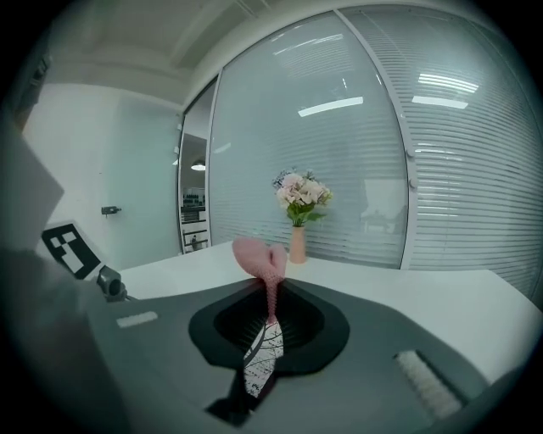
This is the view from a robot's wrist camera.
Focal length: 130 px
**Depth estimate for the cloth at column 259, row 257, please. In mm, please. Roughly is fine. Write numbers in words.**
one hundred fifteen millimetres

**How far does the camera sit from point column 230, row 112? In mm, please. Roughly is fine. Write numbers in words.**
seven hundred six millimetres

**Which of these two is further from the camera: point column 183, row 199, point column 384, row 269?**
point column 183, row 199

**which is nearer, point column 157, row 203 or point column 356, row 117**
point column 356, row 117

